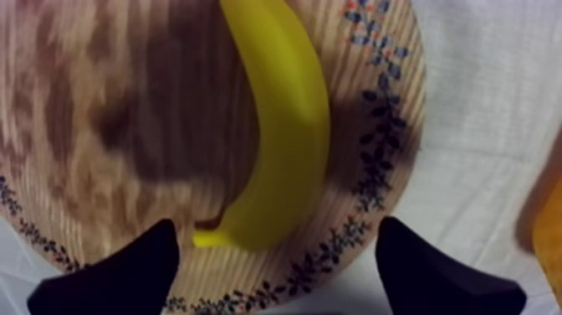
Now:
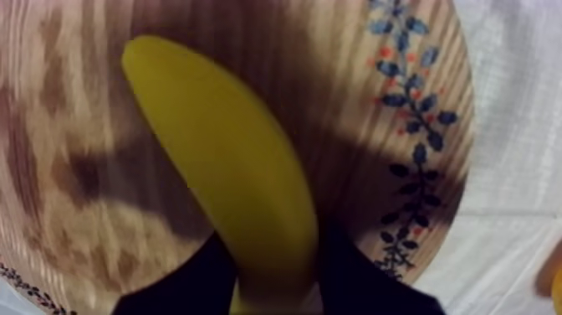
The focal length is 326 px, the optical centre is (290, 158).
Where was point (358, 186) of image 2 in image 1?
[338, 109]
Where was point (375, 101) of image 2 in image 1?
[345, 41]
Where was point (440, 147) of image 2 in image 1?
[399, 75]
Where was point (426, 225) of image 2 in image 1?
[397, 146]
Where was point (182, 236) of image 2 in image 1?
[197, 166]
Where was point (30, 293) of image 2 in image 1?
[46, 249]
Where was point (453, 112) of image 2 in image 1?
[405, 47]
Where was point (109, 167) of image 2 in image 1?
[140, 106]
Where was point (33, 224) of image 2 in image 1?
[60, 171]
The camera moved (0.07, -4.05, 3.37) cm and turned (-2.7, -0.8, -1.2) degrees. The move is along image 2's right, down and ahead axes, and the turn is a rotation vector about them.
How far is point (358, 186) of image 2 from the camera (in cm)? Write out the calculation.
Same point in image 1: (338, 109)
Lens distortion: small
Without the rotation = (338, 109) rotated by (2.7, 0.8, 1.2) degrees = (344, 94)
Shift in y = 94 - 186 = -92 px
Pixels from centre = 94 - 158 = -64 px
Depth = (focal length × move down - pixels from centre × move ahead) / shift = (326 × (-4.05) - (-64) × 3.37) / (-92) = (-1320.3 - (-215.68)) / (-92) = -1104.62 / (-92) = 12.0 cm
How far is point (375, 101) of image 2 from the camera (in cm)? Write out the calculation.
Same point in image 1: (345, 41)
Lens distortion: too large to triangulate
Depth ≈ 10.2 cm
